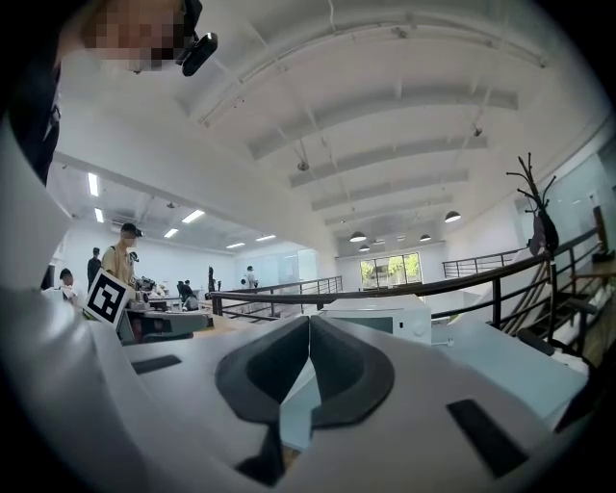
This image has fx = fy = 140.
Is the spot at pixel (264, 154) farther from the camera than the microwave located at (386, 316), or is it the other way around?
The spot at pixel (264, 154).
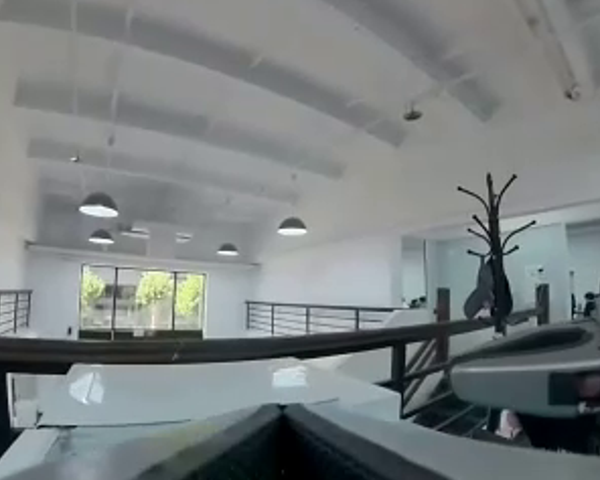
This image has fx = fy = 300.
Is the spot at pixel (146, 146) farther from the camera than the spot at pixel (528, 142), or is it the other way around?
The spot at pixel (146, 146).
